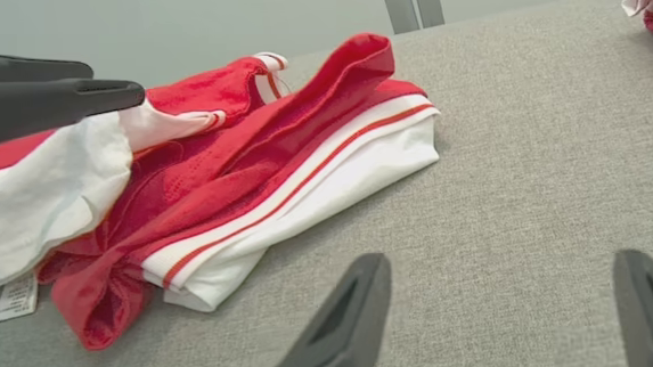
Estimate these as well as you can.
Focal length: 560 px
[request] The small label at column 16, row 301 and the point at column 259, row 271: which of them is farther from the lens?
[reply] small label at column 16, row 301
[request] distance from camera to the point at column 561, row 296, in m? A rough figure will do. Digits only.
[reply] 0.21
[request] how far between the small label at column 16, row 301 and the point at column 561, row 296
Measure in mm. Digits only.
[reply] 276
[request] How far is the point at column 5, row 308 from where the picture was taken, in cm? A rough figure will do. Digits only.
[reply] 33
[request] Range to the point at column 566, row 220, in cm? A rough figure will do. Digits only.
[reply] 24
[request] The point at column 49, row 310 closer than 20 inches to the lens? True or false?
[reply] True.
